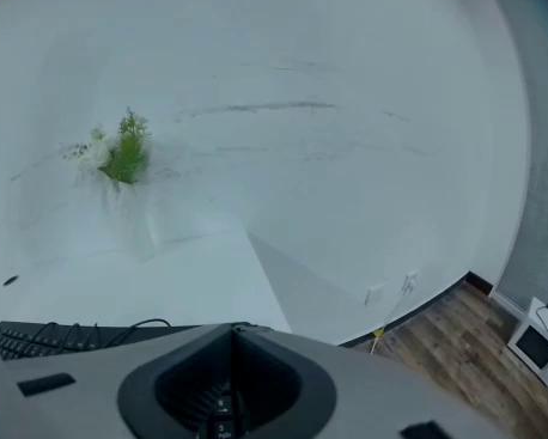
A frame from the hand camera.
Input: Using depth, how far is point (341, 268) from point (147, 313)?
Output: approx. 637mm
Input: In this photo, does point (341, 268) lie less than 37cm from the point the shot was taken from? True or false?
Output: false
